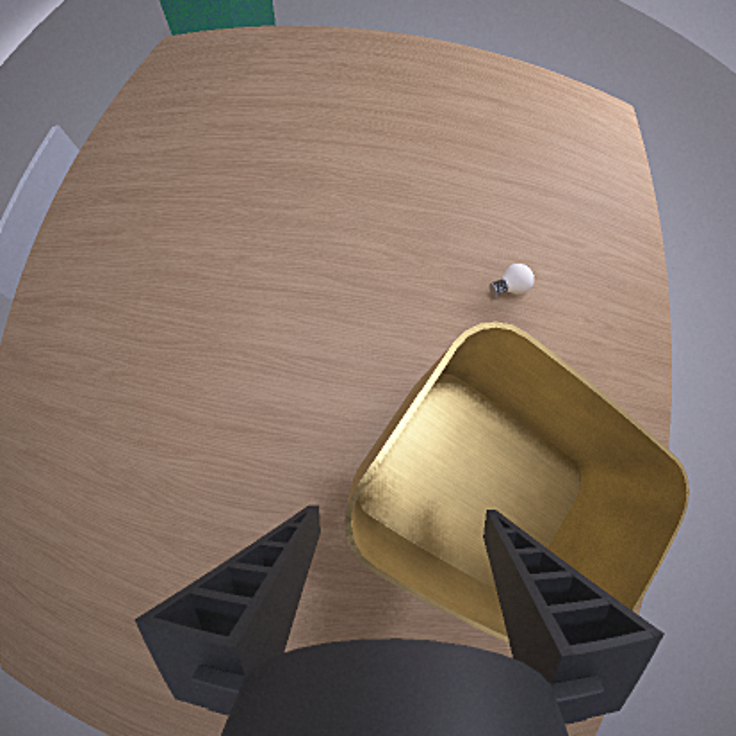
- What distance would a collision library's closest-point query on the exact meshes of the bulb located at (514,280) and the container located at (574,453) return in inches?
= 3.3
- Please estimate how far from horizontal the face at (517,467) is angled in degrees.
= 0
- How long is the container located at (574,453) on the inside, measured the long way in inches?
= 7.6
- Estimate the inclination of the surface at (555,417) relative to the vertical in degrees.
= 0
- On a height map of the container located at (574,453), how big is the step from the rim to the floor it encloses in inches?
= 5.8
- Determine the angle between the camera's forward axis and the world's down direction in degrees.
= 11
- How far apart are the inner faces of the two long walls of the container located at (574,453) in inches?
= 5.8
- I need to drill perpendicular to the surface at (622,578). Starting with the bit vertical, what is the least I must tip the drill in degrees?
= 90
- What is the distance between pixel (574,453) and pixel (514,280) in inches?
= 6.8
